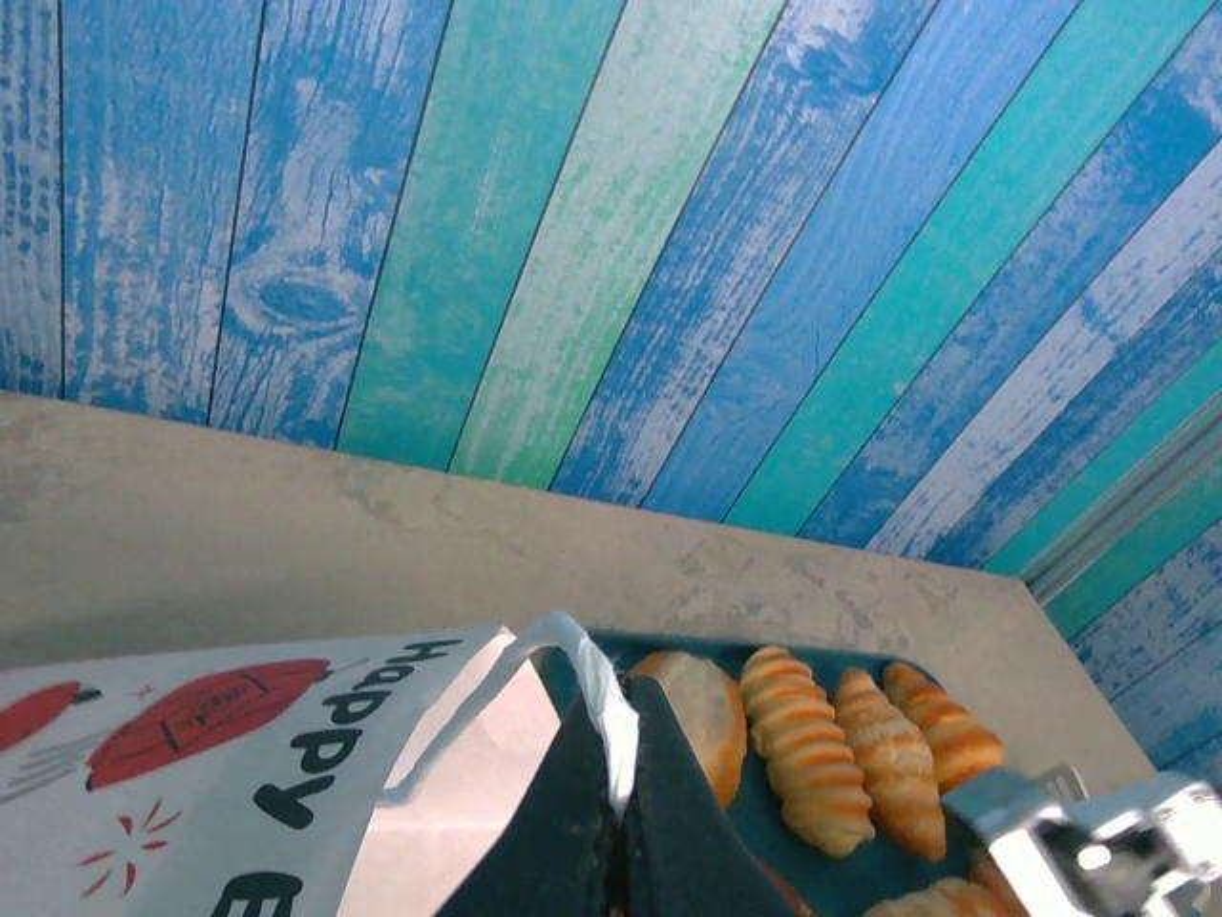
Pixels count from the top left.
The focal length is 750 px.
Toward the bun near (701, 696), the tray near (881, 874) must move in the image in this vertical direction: up.
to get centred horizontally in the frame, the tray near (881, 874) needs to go left.
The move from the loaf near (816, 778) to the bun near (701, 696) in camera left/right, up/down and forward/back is 7.8 centimeters left, 6.1 centimeters up and 2.0 centimeters back.
